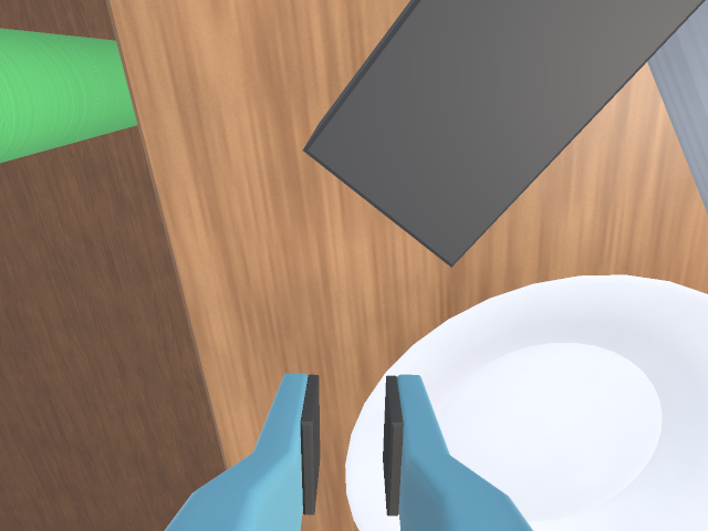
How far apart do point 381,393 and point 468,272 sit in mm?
55

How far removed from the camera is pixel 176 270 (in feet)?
0.595

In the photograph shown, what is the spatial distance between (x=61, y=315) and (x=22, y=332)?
0.093m

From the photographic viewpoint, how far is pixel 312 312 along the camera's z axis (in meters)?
0.187

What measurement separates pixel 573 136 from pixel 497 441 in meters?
0.144

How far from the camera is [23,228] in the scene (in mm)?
875

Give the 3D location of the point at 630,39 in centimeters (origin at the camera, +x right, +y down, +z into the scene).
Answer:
(5.7, -4.7, 10.0)

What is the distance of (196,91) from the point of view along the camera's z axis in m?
0.156

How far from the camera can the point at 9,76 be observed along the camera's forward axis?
304 mm

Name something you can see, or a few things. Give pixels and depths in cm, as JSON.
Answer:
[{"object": "plate", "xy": [564, 405], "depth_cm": 19.9}, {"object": "block", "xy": [480, 104], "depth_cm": 10.5}]

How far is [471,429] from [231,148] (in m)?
0.148

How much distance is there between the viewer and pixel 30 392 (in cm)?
101.2

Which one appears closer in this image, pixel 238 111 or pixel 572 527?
pixel 238 111

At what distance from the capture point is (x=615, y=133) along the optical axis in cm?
16.2

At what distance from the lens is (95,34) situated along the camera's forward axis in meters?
0.755

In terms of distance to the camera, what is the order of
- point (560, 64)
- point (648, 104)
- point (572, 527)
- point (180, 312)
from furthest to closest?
1. point (180, 312)
2. point (572, 527)
3. point (648, 104)
4. point (560, 64)

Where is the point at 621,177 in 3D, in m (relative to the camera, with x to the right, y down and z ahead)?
(0.092, -0.030, 0.167)

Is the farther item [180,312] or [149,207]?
[180,312]
